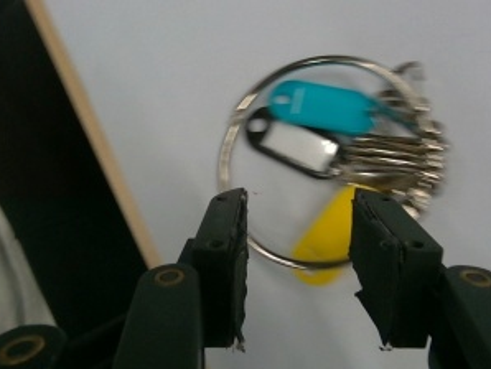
Suppose the photo fades out column by column, beginning on the right. Is the teal tag at pixel [327, 107] gone before the middle of the picture?
yes

Cutting the print down the middle and keeping only the left piece, would you still have most of the teal tag at pixel [327, 107]?
no

